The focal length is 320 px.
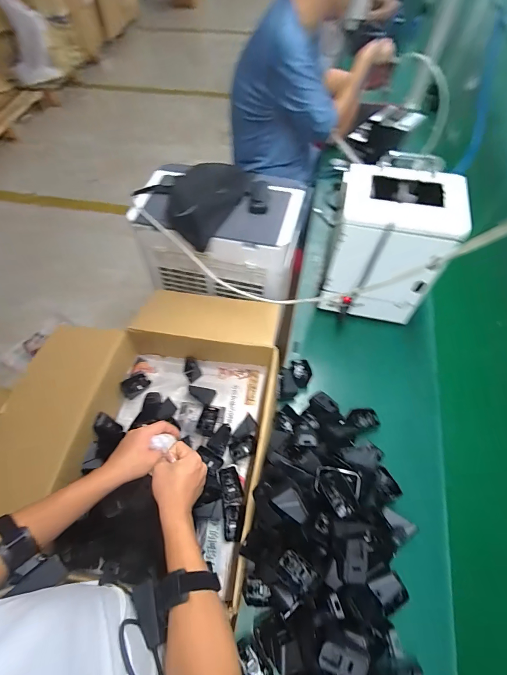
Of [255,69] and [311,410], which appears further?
[255,69]

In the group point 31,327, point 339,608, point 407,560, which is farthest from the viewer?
point 31,327

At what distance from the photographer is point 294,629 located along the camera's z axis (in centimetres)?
44.0

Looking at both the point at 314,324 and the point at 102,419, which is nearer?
the point at 102,419

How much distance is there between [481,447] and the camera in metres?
0.734

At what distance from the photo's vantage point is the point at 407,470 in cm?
77.3

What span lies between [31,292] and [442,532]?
2219 millimetres

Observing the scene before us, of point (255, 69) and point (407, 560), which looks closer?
point (407, 560)

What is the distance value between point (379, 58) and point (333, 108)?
0.599ft

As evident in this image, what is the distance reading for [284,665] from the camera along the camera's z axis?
1.328 ft

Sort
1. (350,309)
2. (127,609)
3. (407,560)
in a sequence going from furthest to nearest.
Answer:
1. (350,309)
2. (407,560)
3. (127,609)

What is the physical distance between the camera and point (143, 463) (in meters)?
0.473

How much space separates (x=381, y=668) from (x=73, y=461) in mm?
669

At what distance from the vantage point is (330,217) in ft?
3.766

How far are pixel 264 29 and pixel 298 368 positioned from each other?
1.195 metres

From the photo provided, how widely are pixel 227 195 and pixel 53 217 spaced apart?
1601 mm

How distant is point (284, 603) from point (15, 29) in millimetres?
2921

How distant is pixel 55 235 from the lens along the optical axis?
6.467 ft

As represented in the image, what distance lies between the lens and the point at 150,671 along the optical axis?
0.946 feet

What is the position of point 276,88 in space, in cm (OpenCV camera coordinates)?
(7.1, -84.3, 126.7)

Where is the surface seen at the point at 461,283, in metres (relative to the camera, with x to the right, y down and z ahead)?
(0.477, -0.113, 0.798)

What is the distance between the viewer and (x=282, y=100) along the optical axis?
4.253 feet

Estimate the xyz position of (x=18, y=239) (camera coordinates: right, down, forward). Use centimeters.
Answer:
(-136.7, -54.1, 191.0)
